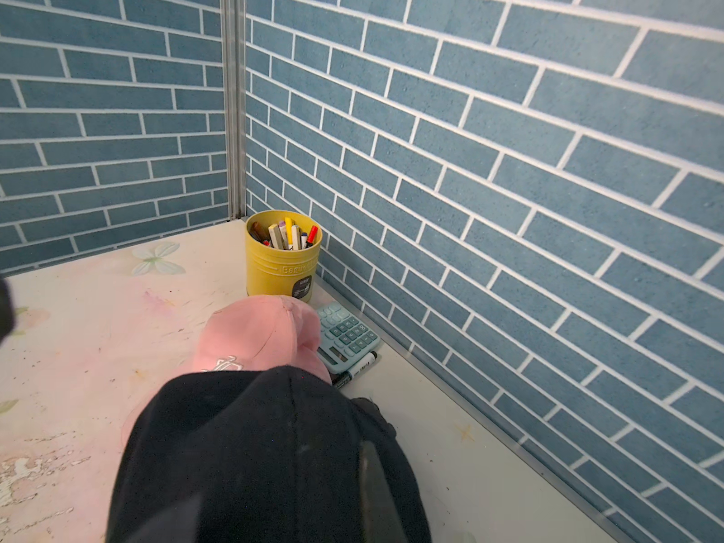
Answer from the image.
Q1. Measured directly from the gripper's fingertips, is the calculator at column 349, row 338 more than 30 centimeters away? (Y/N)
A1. Y

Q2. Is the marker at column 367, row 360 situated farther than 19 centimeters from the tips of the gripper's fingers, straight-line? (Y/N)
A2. Y

